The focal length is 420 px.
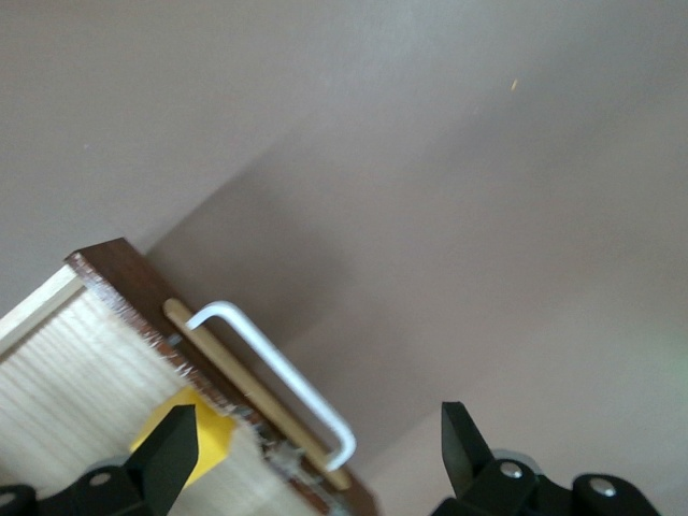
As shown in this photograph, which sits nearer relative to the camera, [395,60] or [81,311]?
[81,311]

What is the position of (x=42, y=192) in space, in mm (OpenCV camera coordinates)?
(-299, -66, 405)

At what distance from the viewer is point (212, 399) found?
269 mm

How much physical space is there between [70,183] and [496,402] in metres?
0.522

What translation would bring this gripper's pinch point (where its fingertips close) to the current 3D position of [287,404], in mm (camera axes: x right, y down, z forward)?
(-57, 107, 312)

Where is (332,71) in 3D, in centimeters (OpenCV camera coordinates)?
(-1.4, -18.3, 40.3)

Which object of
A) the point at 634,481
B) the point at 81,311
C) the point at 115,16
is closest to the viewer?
the point at 81,311

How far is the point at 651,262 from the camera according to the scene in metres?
0.474

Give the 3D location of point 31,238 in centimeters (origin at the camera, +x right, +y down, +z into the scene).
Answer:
(-31.5, -2.2, 41.2)

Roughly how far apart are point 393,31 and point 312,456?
0.387 m

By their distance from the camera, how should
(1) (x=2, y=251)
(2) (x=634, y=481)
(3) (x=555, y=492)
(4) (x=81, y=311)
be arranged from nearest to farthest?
(3) (x=555, y=492) < (4) (x=81, y=311) < (1) (x=2, y=251) < (2) (x=634, y=481)

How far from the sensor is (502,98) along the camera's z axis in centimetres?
42.1

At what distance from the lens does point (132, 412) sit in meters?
0.331

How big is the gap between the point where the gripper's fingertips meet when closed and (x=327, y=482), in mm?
185

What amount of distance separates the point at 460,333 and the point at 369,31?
1.089 ft

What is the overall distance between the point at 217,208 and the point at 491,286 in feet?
1.009

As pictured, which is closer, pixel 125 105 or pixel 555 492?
pixel 555 492

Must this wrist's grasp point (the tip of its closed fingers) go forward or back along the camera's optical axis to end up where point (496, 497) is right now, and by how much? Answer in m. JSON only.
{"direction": "back", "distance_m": 0.070}

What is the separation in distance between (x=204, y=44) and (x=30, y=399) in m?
0.339

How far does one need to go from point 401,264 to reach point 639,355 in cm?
31.9

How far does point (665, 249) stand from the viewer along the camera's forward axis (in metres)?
0.472

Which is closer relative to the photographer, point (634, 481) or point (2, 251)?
point (2, 251)

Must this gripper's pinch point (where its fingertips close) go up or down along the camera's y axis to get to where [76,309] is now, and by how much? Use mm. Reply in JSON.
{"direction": "up", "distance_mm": 22}

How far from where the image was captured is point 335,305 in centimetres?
45.5

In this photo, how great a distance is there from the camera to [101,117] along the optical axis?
395 millimetres

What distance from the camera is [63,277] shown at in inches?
11.12

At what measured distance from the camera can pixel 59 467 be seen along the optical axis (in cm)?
33.8
